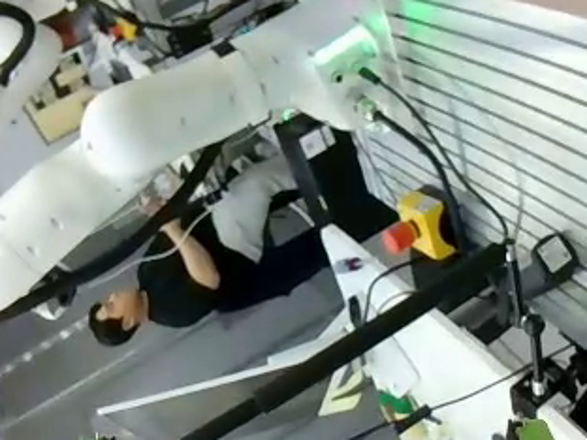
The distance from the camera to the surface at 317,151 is 228.6 cm.
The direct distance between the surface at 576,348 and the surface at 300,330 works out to 323.6 cm.
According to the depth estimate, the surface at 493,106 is 72.1 cm from the camera.
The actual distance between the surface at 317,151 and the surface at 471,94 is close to 154.5 cm.
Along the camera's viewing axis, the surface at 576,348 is 77.9 cm out.
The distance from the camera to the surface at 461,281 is 62.4 cm.
